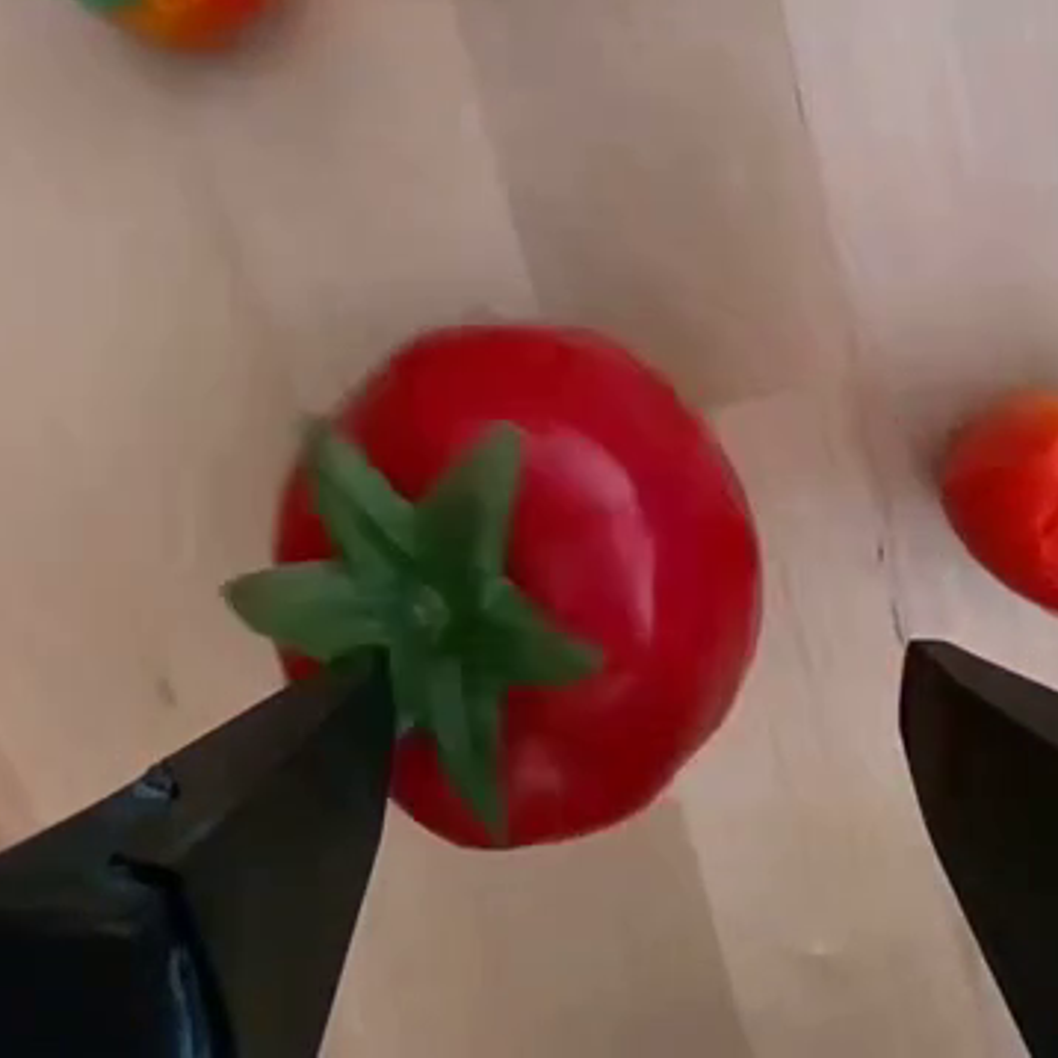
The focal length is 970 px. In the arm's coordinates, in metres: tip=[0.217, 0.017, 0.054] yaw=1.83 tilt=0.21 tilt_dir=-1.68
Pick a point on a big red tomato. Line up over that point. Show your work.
Big red tomato: at (527, 583)
Spot straight below the gripper: (650, 693)
Gap right in the picture ≈ -0.014 m
Gap up in the picture ≈ 0.012 m
Picture right, in the arm's axes = (cos(yaw), sin(yaw)) = (cos(1.83), sin(1.83)) = (-0.256, 0.967)
Picture up, in the arm's axes = (-sin(yaw), cos(yaw)) = (-0.967, -0.256)
Move = gap right * picture right + gap up * picture up = -0.014 * (-0.256, 0.967) + 0.012 * (-0.967, -0.256) = (-0.008, -0.017) m
New position = tip + move = (0.217, 0.017) + (-0.008, -0.017) = (0.209, 0.000) m
Distance to move = sqrt((-0.008)^2 + (-0.017)^2) = 0.019 m
Already lined up (within 0.02 m)? 0.019 < 0.02, so yes
